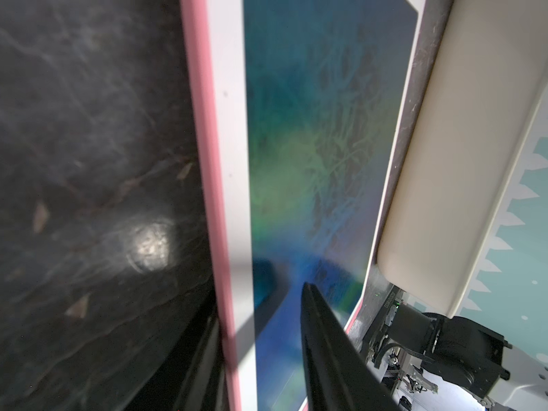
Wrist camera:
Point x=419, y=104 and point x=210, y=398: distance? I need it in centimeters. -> 28.8 cm
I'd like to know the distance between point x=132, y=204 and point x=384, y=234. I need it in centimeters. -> 28.3 cm
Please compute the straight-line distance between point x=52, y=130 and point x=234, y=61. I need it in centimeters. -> 4.2 cm
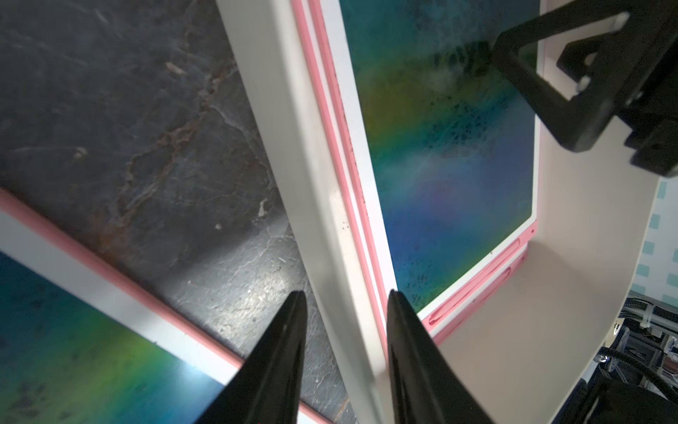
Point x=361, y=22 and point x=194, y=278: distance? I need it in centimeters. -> 12.6 cm
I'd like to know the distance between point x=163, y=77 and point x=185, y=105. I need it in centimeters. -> 1.1 cm
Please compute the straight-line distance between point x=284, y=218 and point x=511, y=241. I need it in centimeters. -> 20.4 cm
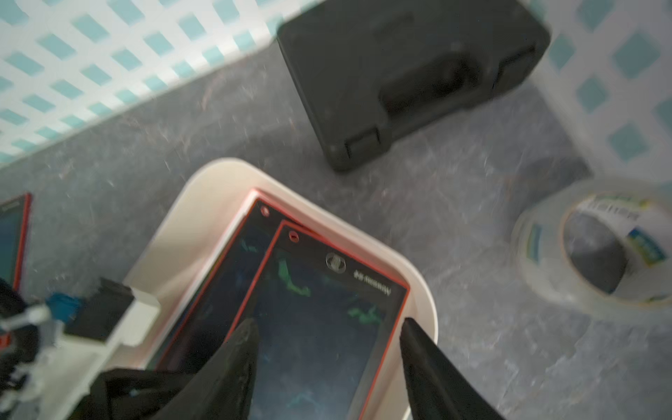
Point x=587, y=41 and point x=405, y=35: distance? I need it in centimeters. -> 19.0 cm
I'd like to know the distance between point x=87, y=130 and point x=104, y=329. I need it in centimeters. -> 42.8 cm
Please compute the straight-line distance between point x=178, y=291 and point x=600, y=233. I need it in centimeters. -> 45.5 cm
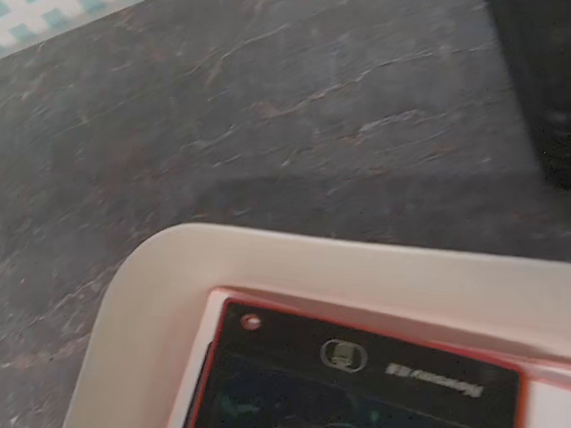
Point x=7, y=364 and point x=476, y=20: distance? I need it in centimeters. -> 39.8 cm
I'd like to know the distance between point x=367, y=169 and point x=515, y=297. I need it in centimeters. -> 12.1 cm
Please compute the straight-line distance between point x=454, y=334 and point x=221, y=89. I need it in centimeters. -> 23.3 cm
